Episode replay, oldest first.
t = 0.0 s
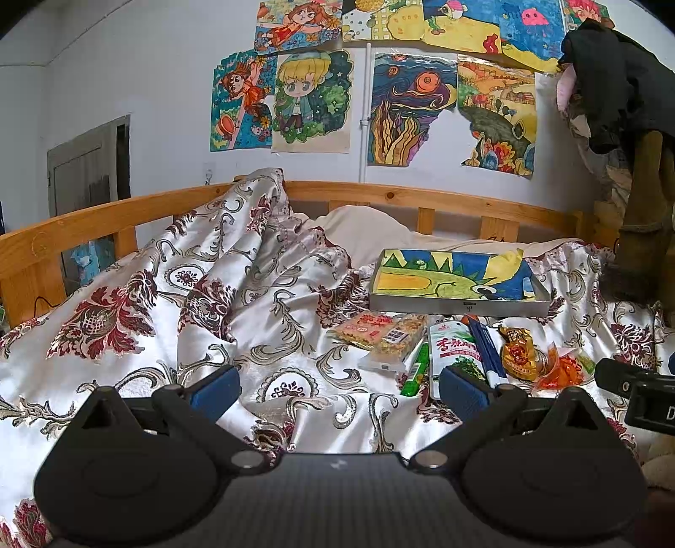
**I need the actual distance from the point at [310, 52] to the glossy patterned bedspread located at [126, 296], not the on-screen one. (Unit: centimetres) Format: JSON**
{"result_cm": 92.4}

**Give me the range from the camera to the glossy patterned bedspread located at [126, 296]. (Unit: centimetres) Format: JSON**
{"result_cm": 31.8}

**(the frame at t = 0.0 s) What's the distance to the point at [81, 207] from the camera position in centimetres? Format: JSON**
{"result_cm": 112.1}

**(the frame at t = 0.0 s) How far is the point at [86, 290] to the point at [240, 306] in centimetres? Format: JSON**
{"result_cm": 26.2}

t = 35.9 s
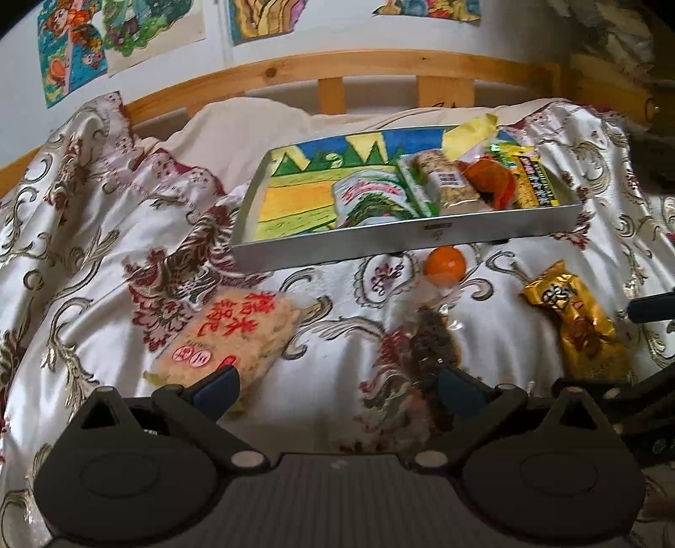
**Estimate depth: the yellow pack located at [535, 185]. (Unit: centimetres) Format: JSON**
{"result_cm": 26.9}

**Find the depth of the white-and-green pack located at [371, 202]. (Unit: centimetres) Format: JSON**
{"result_cm": 29.3}

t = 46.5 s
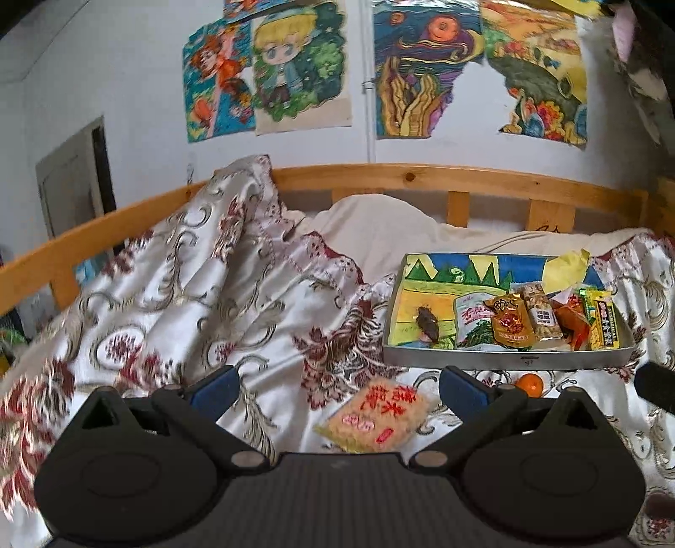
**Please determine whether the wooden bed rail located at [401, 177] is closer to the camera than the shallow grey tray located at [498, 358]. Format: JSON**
{"result": false}

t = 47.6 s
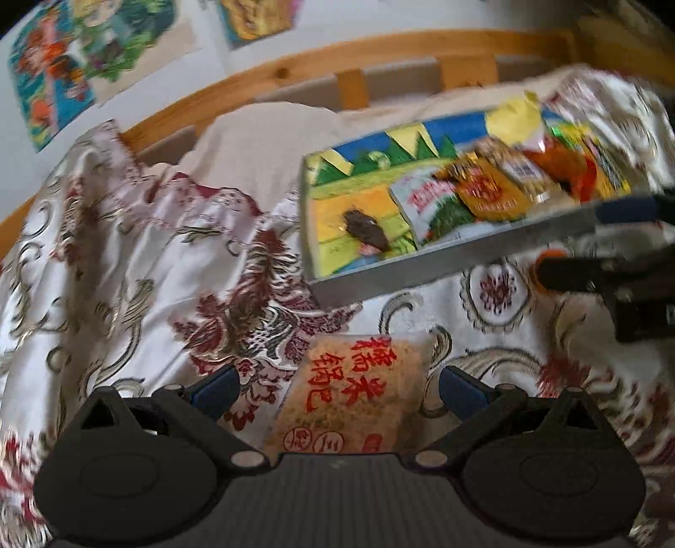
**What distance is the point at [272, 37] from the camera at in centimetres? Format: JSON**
{"result_cm": 41.9}

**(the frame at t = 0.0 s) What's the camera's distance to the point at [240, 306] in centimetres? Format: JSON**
{"result_cm": 51.2}

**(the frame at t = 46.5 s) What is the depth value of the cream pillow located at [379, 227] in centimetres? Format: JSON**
{"result_cm": 60.6}

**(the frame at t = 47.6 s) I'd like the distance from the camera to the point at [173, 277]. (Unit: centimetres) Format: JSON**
{"result_cm": 25.6}

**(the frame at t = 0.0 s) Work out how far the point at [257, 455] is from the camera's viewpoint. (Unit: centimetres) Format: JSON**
{"result_cm": 6.0}

